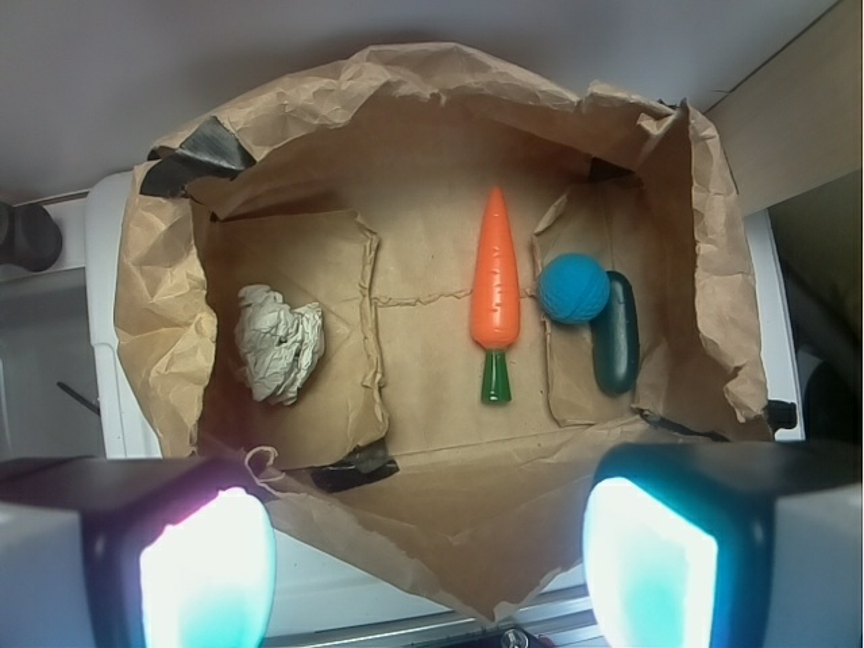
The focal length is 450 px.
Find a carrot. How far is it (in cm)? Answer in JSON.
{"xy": [496, 277], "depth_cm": 24.7}
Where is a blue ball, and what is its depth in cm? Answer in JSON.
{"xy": [574, 282], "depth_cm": 22.9}
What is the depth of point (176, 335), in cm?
15.7
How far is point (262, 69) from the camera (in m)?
0.192
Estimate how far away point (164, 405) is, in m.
0.144
